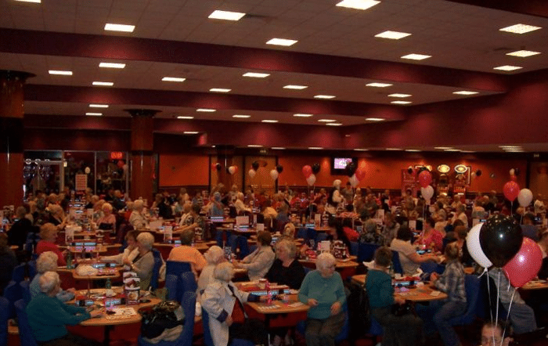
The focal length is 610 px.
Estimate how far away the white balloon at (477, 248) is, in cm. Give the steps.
Endpoints: (475, 225), (484, 268)
Real size ≈ 37.8 cm
Size in pixels = √((484 - 475)² + (268 - 225)²) = 44 px
Distance = focal length × real size / size in pixels = 610 × 37.8 / 44 = 524.0 cm
